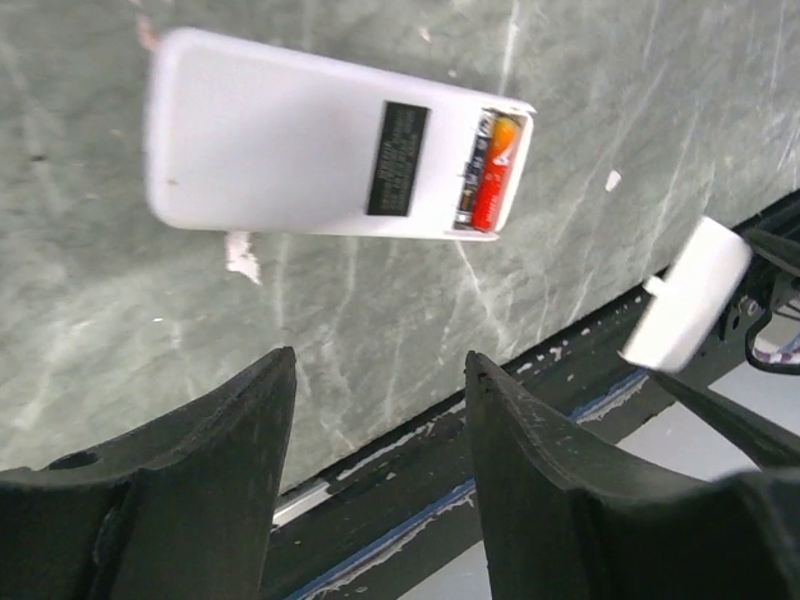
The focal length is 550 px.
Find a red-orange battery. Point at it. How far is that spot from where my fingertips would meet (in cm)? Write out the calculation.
Where the fingertips would meet: at (378, 361), depth: about 14.9 cm
Red-orange battery: at (505, 129), depth: about 20.1 cm
Ahead = object depth - fingertip depth = 20.1 - 14.9 = 5.2 cm
Right of the fingertips: about 4.4 cm
Down from the fingertips: about -7.8 cm
Straight-line distance = sqrt(ahead^2 + right^2 + down^2) = sqrt(5.2^2 + 4.4^2 + (-7.8)^2) = 10.4 cm
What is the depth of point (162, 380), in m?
0.195
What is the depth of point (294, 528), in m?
0.260
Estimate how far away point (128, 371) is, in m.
0.187
